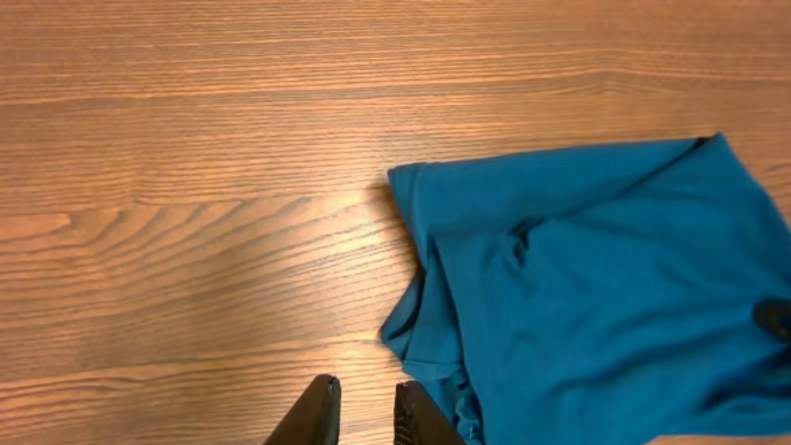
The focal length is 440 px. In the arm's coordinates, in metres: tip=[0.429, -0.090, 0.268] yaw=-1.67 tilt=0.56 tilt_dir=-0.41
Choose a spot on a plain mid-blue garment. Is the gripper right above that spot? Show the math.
Plain mid-blue garment: pixel (574, 334)
Going straight down, the gripper lands at: (306, 305)
Offset right in the picture ~ 0.230 m
Offset up in the picture ~ -0.023 m
Picture right, in the arm's axes = (cos(yaw), sin(yaw)) = (cos(-1.67), sin(-1.67)) = (-0.099, -0.995)
Picture up, in the arm's axes = (-sin(yaw), cos(yaw)) = (0.995, -0.099)
Move = offset right * picture right + offset up * picture up = 0.230 * (-0.099, -0.995) + (-0.023) * (0.995, -0.099) = (-0.046, -0.227) m
Goal = tip + move = (0.429, -0.090) + (-0.046, -0.227) = (0.383, -0.317) m
Length of the move = sqrt((-0.046)**2 + (-0.227)**2) = 0.232 m
Lined up (within 0.02 m)? 0.232 >= 0.02, so no
